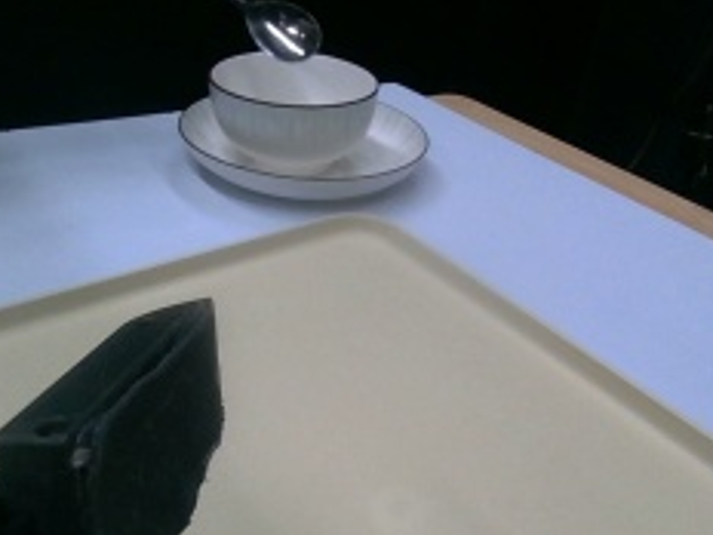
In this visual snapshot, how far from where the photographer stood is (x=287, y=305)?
362mm

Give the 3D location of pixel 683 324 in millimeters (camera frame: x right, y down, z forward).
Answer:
(195, 34, 381)

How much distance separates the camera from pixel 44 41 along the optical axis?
27.51 inches

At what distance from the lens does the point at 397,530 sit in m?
0.25

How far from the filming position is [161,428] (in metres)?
0.08

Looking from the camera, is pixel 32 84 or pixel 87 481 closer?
pixel 87 481

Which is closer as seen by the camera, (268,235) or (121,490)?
(121,490)

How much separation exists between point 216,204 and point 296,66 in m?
0.14

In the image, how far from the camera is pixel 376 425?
291 mm

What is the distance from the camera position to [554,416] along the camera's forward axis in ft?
1.00

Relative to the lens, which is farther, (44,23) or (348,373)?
(44,23)

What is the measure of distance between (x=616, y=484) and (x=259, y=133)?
0.30m

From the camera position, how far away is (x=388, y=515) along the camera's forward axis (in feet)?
0.82

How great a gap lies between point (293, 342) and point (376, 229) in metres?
0.12

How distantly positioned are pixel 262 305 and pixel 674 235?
1.025 feet

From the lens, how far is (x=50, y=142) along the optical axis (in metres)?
0.51

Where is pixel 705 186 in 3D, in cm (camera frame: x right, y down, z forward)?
(101.5, -23.8, 187.6)

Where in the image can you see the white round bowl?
[290,106]
